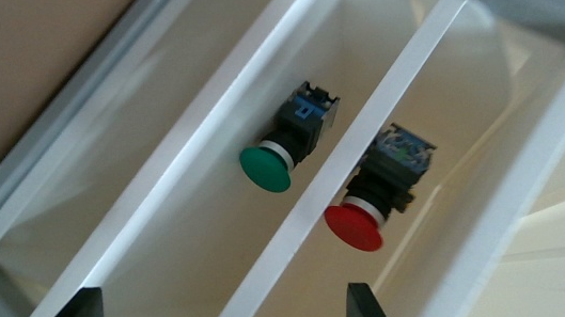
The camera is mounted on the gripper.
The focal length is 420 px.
In the wrist camera view, aligning the jaws with the green-capped button at (283, 147) takes a move of 2.9 cm right and 4.7 cm up.
The drawer at (335, 174) sits 6.9 cm from the gripper's fingertips.
